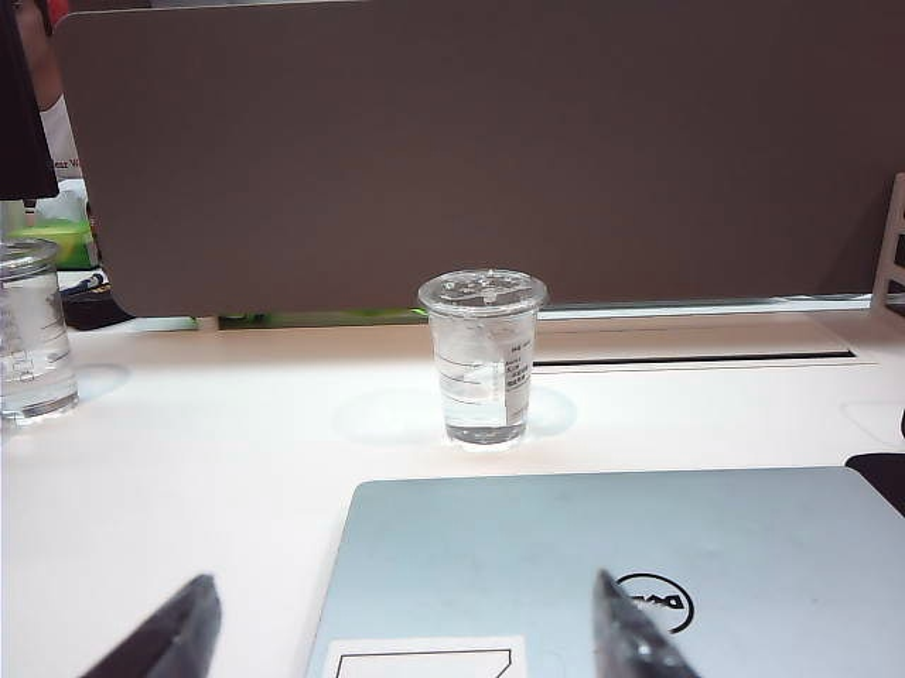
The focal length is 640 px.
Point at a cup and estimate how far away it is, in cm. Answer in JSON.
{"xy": [482, 311], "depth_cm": 44.5}
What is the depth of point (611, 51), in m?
0.642
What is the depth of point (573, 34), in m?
0.637
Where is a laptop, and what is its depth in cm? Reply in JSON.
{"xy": [768, 568], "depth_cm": 33.8}
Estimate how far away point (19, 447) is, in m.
0.526
